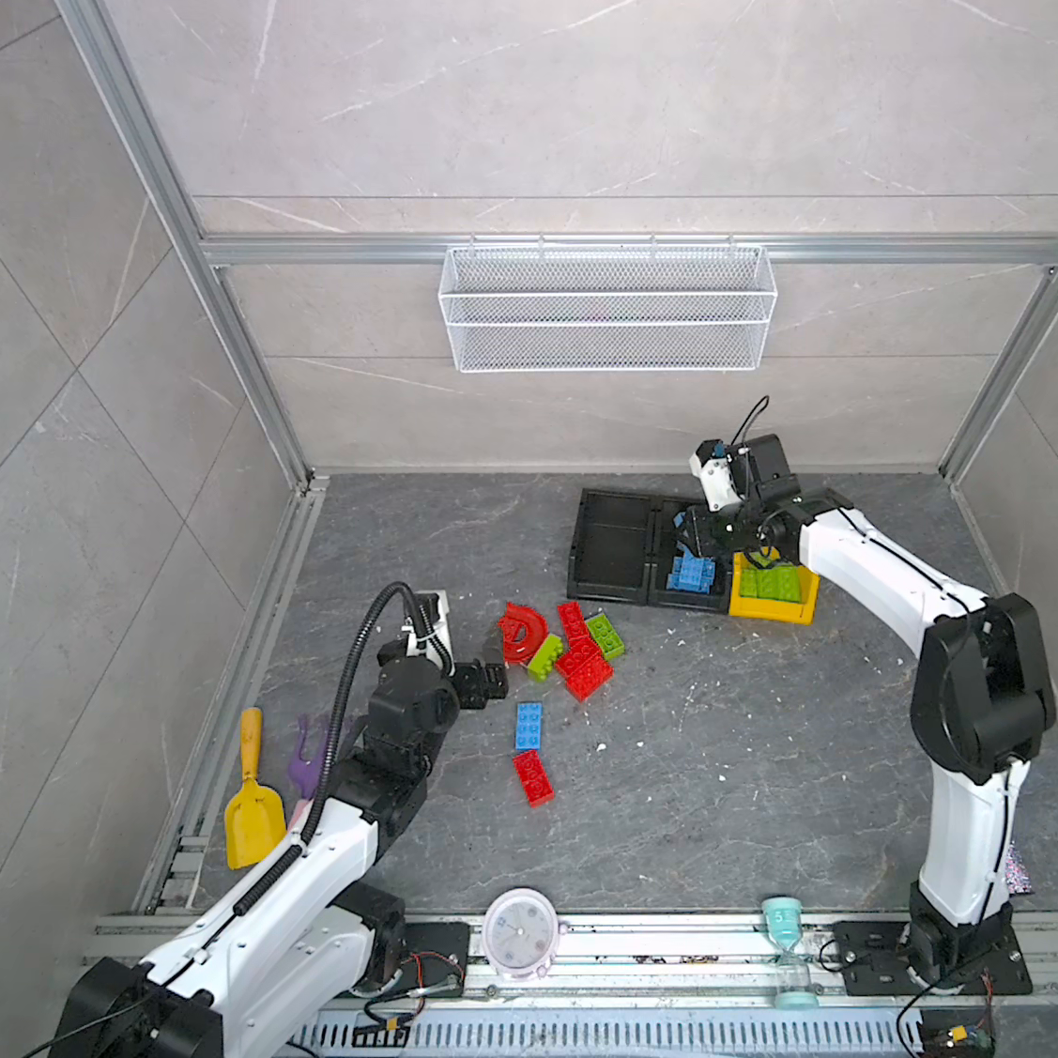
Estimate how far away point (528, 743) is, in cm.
89.5
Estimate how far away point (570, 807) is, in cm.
86.2
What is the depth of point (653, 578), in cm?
101.1
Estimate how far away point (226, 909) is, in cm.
47.9
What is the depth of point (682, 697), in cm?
95.6
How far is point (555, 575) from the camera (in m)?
1.089
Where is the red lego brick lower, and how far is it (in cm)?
(534, 778), 86.8 cm
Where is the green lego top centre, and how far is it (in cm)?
(611, 645), 99.0 cm
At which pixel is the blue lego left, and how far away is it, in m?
(530, 717), 0.916 m
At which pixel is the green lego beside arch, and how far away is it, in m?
(549, 651), 0.970 m
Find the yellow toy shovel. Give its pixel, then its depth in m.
(257, 809), 0.836 m
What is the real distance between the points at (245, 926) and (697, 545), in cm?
59.1
